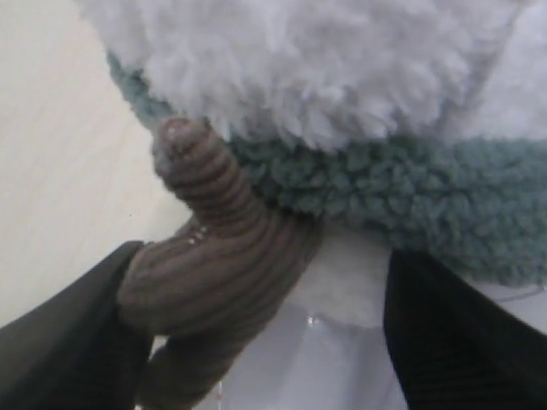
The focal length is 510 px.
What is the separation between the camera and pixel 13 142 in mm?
260

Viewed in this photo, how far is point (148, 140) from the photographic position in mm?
253

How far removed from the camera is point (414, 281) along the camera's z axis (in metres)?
0.103

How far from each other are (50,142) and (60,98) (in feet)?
0.079

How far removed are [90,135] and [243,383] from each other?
0.141 meters

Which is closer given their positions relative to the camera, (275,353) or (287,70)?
(287,70)

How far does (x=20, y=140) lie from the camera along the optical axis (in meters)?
0.260

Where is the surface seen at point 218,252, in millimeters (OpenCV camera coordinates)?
(-10, 9, 95)

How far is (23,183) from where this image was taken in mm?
255

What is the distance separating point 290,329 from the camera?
22.4 centimetres

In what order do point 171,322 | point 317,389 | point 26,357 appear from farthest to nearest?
1. point 317,389
2. point 171,322
3. point 26,357

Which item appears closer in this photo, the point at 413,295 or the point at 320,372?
the point at 413,295

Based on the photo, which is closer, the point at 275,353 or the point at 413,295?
the point at 413,295

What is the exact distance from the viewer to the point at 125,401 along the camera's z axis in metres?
0.105

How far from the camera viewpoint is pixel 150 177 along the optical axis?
9.86 inches

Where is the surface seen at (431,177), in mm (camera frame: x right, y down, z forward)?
(30, -5, 98)

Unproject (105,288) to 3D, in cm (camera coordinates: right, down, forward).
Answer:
(-3.0, 1.5, 9.3)

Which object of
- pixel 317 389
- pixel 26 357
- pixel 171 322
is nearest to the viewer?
pixel 26 357

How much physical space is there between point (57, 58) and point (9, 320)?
0.439ft

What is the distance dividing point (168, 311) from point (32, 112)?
21.0 centimetres

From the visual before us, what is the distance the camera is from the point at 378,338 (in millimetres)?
219

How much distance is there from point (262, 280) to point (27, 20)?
9.88 inches

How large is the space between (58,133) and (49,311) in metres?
0.196
